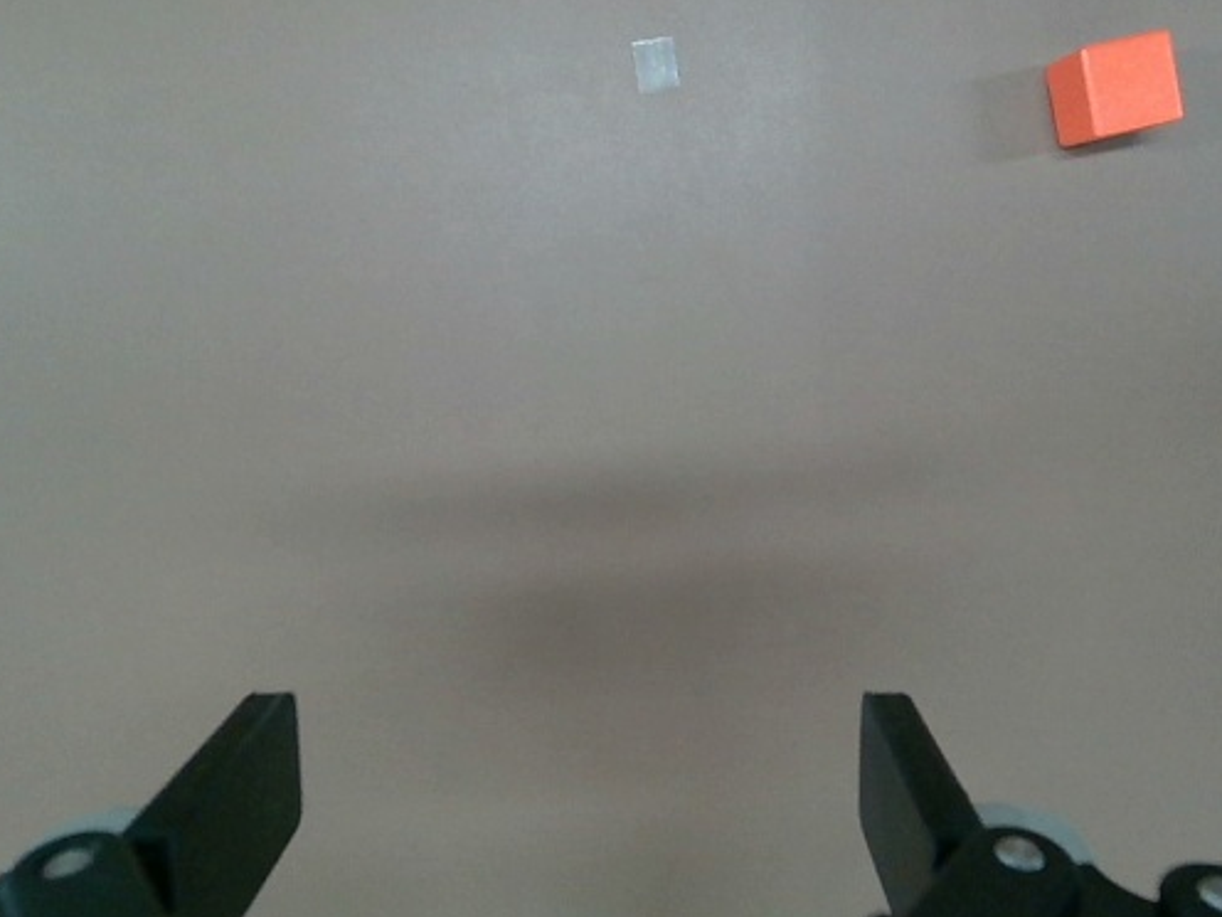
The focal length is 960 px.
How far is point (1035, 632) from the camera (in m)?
0.585
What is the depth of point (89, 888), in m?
0.099
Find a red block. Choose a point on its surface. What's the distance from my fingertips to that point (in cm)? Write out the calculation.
Where the fingertips would meet: pixel (583, 712), depth ≈ 16.4 cm
Red block: pixel (1114, 87), depth ≈ 52.2 cm
Forward = object depth - fingertip depth = 52.2 - 16.4 = 35.8 cm
Right of the fingertips ≈ 27.0 cm
Down from the fingertips ≈ -20.7 cm
Distance = √(forward² + right² + down²) = √(35.8² + 27.0² + (-20.7)²) = 49.4 cm
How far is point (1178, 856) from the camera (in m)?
0.596
